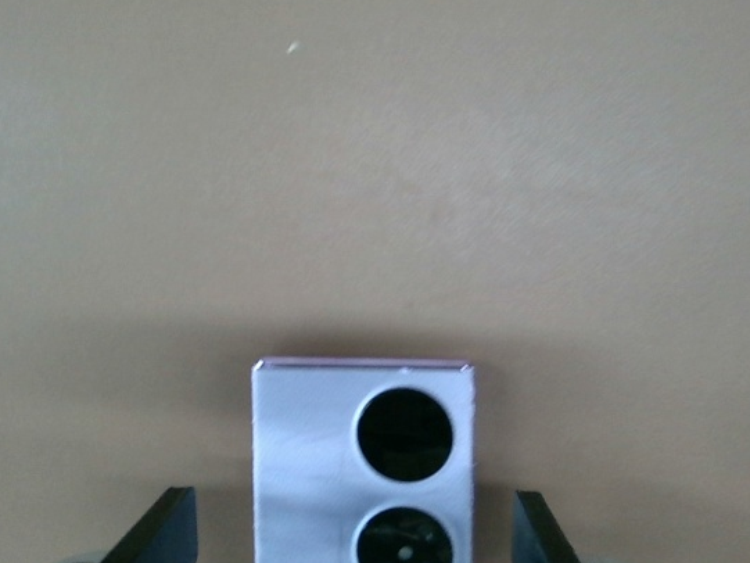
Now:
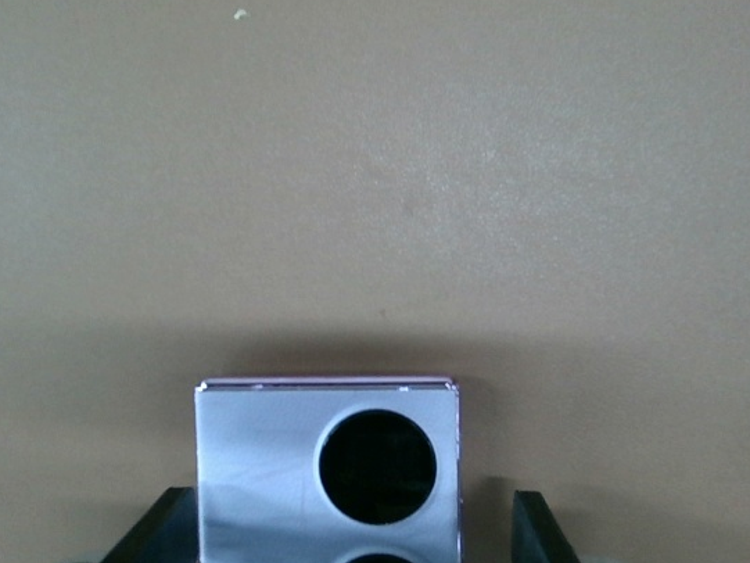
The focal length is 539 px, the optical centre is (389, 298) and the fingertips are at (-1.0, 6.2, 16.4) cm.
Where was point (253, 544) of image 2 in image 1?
[298, 498]
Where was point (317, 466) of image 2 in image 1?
[355, 433]
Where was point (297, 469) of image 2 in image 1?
[337, 435]
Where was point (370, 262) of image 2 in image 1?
[401, 263]
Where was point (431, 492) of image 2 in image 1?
[449, 457]
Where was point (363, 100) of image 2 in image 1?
[397, 124]
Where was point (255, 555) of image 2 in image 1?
[300, 507]
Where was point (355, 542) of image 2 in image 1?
[384, 497]
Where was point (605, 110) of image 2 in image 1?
[604, 137]
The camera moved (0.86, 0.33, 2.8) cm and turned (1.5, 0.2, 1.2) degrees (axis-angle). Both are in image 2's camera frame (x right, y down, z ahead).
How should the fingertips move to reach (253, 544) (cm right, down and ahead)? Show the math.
Same point in image 1: (298, 498)
Lens distortion: small
Corrected for the turn = (298, 498) rotated by (-1.5, -0.2, -1.2) degrees = (300, 516)
Parallax in x = 300 - 253 = 47 px
Pixels from centre = 300 - 389 = -89 px
Depth = (focal length * move right - pixels from centre * move ahead) / parallax = (539 * 0.86 - (-89) * 2.8) / 47 = (463.54 - (-249.2)) / 47 = 712.74 / 47 = 15.2 cm
Right of the camera = (x - centre x) * depth / focal length = (253 - 389) * 15.2 / 539 = -3.8 cm
Down from the camera = (y - centre y) * depth / focal length = (544 - 298) * 15.2 / 539 = 6.9 cm
Offset = (right, down, depth) - fingertips = (-3.8, 6.9, 15.2) - (-1.0, 6.2, 16.4) = (-2.8, 0.7, -1.2) cm
Between the fingers? maybe
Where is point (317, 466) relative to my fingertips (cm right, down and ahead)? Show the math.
Same point in image 1: (355, 433)
Lens distortion: small
Corrected for the turn = (355, 433) rotated by (-1.5, -0.2, -1.2) degrees = (356, 449)
Parallax in x = 356 - 317 = 39 px
Pixels from centre = 356 - 389 = -33 px
Depth = (focal length * move right - pixels from centre * move ahead) / parallax = (539 * 0.86 - (-33) * 2.8) / 39 = (463.54 - (-92.4)) / 39 = 555.94 / 39 = 14.3 cm
Right of the camera = (x - centre x) * depth / focal length = (317 - 389) * 14.3 / 539 = -1.9 cm
Down from the camera = (y - centre y) * depth / focal length = (466 - 298) * 14.3 / 539 = 4.5 cm
Offset = (right, down, depth) - fingertips = (-1.9, 4.5, 14.3) - (-1.0, 6.2, 16.4) = (-0.9, -1.7, -2.1) cm
Between the fingers? no
